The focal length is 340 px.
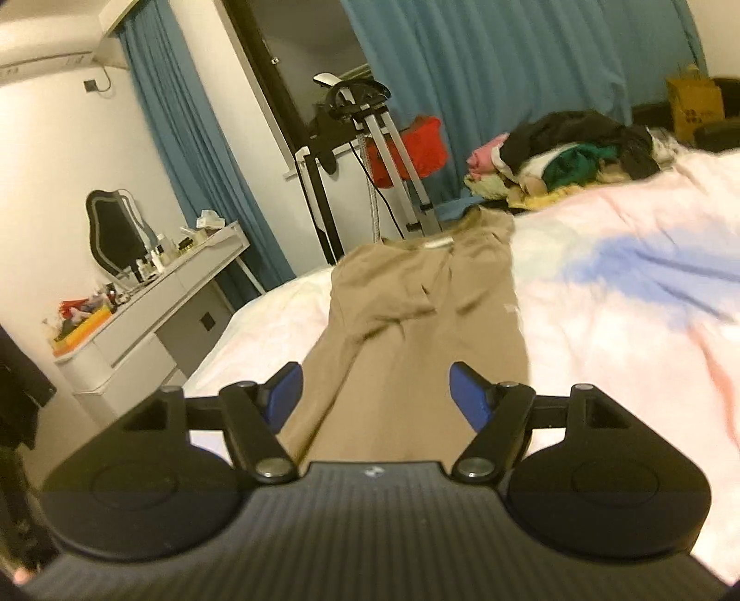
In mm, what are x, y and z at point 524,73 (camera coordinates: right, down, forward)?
(667, -973, 1238)

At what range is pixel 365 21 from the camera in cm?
121.7

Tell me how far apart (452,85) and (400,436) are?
1.525 m

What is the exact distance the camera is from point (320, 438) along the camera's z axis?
34.7 cm

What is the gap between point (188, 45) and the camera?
1.459 metres

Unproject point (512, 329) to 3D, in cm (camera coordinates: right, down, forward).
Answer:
(15.3, 4.8, 36.9)

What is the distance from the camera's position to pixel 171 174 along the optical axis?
178.4 centimetres

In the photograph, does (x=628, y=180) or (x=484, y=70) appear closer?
(x=628, y=180)

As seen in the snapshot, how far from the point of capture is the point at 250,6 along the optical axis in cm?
143.0

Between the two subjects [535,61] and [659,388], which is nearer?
[659,388]

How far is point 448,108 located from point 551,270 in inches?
49.73

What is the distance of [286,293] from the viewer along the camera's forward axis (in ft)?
2.358

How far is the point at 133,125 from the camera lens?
5.086ft

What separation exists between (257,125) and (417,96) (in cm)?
90.9

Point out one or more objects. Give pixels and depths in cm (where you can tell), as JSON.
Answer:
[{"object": "white dresser", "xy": [153, 305], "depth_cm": 122.5}, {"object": "mirror", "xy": [116, 227]}, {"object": "metal stand", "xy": [393, 153]}, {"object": "brown paper bag", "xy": [694, 107]}]

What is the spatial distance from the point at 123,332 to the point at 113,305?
19.6cm

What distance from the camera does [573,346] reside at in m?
0.321

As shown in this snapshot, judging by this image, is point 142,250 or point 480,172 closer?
point 480,172
